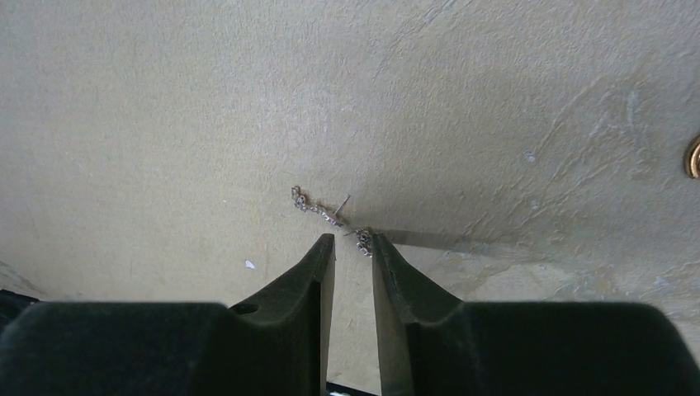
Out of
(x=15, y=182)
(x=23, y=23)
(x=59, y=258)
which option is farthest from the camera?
(x=59, y=258)

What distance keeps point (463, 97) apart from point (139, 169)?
0.154 m

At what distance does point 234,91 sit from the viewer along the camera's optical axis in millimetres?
136

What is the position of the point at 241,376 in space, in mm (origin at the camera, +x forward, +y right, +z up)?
(44, -14, -21)

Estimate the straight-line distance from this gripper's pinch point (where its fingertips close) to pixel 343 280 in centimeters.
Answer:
3.6

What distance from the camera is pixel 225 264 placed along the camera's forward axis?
197 millimetres

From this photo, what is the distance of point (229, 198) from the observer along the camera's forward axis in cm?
16.8

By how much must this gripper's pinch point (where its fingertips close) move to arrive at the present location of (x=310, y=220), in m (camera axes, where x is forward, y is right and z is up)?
(0.011, -0.019, 0.008)

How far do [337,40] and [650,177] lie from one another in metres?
0.108

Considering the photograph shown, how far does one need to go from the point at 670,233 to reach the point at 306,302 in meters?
0.123

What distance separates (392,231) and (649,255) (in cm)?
9.2

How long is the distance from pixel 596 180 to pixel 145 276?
248 millimetres

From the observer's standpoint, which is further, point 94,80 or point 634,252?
point 94,80

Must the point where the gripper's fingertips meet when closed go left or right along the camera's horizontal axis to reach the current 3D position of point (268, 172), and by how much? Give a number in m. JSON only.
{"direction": "left", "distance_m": 0.036}

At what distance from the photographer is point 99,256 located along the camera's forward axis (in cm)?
23.0

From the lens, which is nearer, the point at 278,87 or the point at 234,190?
the point at 278,87

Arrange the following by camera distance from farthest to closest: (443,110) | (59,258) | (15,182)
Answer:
(59,258) → (15,182) → (443,110)

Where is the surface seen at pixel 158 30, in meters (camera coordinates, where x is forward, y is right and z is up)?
(0.131, -0.073, 0.064)

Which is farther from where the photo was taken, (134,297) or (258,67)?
(134,297)

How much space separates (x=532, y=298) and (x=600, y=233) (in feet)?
0.130

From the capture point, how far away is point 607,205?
12.0 centimetres

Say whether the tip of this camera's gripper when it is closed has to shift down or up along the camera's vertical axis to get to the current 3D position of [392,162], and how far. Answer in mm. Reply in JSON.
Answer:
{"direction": "up", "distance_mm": 31}

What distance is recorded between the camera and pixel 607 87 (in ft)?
0.331

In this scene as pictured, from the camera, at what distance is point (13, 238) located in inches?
9.83

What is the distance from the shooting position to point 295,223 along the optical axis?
165 millimetres

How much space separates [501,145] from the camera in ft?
0.390

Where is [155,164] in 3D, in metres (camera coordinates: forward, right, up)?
(0.170, -0.096, 0.019)
